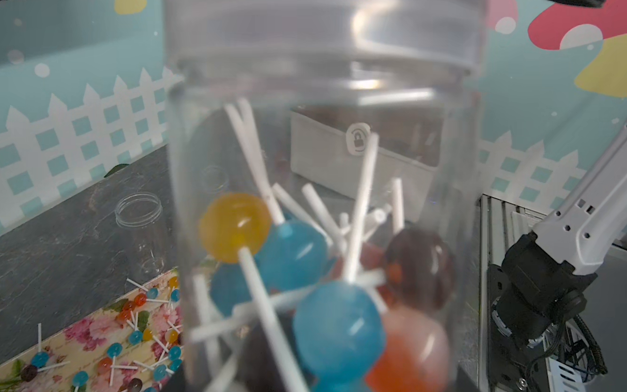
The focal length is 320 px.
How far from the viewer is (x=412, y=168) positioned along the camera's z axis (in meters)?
0.06

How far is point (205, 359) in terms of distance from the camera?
67 millimetres

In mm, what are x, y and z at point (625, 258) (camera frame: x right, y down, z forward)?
(612, 112, 621)

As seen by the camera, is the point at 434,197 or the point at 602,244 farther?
the point at 602,244

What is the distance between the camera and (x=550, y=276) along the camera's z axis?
0.37 meters

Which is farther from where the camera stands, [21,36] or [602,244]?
[21,36]

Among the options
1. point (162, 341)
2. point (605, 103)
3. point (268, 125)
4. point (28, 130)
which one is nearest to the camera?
point (268, 125)

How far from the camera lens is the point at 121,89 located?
0.65m

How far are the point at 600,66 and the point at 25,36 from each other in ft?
3.13

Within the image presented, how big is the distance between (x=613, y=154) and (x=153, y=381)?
1.782 ft

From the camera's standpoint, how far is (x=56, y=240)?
50.5 centimetres

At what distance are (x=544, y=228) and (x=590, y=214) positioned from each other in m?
0.05

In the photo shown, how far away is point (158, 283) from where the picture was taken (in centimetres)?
46.1

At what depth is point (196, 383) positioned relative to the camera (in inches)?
2.68

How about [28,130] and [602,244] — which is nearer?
[602,244]

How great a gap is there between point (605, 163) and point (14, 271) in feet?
2.47

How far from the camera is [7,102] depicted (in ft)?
1.59

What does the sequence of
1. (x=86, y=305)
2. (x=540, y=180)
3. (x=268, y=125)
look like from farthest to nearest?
1. (x=540, y=180)
2. (x=86, y=305)
3. (x=268, y=125)

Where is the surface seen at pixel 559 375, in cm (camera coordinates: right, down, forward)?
(32.6, 22.1, 43.3)

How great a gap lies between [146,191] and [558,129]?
813 mm

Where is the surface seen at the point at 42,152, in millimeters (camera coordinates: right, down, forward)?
(-475, -73, 554)

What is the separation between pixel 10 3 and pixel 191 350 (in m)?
0.64

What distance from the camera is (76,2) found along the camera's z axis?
520mm
